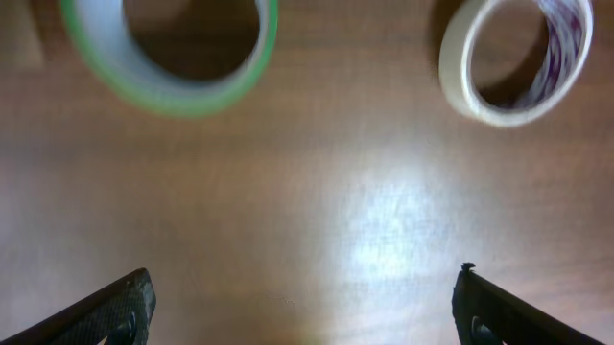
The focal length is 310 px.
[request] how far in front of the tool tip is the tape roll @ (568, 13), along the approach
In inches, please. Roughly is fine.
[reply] 6 inches
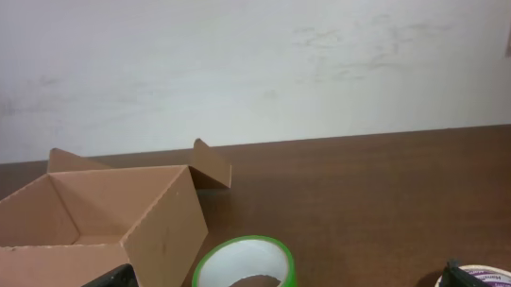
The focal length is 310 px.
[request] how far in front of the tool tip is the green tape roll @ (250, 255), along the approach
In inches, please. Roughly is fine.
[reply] 7 inches
